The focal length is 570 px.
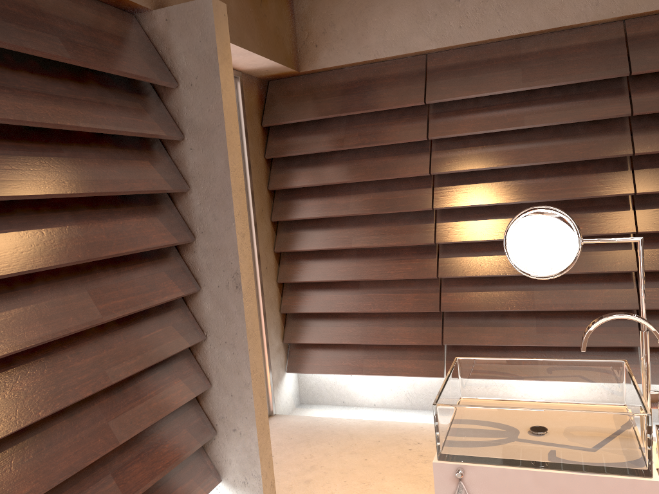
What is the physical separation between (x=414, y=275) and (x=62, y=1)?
214 centimetres

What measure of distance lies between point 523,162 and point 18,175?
7.61 ft

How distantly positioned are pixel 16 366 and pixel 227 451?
0.97 metres

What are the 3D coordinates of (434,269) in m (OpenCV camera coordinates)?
(0.58, 0.13, 3.16)

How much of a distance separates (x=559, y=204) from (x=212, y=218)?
1837mm

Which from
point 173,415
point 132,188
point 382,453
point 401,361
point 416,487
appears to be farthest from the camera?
point 401,361

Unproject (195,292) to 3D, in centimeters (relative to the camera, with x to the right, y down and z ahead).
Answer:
(-50, 17, 214)

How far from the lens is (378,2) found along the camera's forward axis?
315 cm

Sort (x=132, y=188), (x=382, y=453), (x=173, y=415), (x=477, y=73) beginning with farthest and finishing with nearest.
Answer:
1. (x=477, y=73)
2. (x=382, y=453)
3. (x=173, y=415)
4. (x=132, y=188)

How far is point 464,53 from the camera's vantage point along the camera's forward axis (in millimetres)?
3085

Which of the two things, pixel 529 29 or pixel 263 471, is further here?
pixel 529 29

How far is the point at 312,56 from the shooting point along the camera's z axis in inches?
131

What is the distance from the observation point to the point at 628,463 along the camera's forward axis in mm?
1084

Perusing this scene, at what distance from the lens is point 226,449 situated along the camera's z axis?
7.26 feet

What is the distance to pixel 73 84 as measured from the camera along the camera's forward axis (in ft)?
5.65

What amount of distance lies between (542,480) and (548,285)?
2.02 meters

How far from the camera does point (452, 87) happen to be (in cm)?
303

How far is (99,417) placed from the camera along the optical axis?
171 cm

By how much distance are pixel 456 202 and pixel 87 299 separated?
2.00 metres

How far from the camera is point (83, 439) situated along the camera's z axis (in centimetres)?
163

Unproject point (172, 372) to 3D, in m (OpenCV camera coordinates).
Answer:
(-0.57, 0.45, 2.06)

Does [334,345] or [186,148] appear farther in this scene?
[334,345]

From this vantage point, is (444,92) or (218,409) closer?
(218,409)
